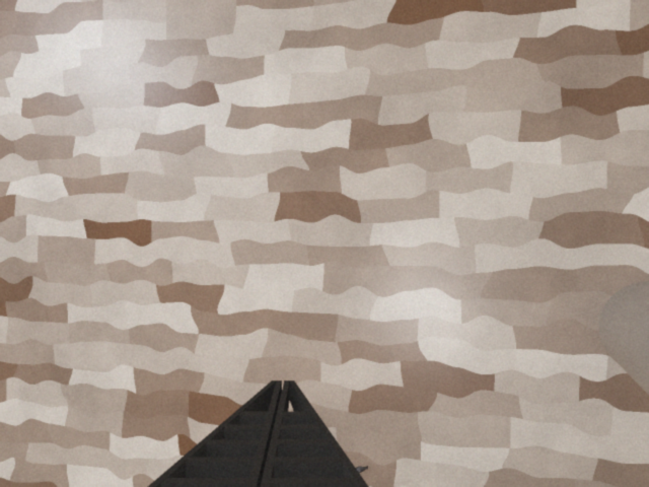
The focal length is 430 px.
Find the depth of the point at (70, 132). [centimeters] 35.0
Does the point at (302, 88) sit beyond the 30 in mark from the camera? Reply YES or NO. NO
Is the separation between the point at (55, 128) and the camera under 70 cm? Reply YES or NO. YES
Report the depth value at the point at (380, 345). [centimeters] 30.4
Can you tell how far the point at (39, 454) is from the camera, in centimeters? 36.1
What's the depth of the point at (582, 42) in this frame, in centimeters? 27.6
